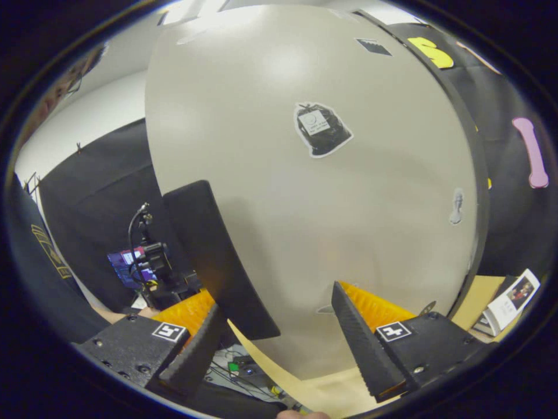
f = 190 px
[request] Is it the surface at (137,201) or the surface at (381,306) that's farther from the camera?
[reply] the surface at (137,201)
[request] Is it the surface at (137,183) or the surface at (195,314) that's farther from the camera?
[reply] the surface at (137,183)
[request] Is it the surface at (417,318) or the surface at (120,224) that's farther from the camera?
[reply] the surface at (120,224)
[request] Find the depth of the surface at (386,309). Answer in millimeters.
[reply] roughly 87 millimeters
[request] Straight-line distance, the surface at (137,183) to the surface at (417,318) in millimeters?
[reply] roughly 1348 millimeters
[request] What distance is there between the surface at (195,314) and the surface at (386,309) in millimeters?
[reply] roughly 118 millimeters
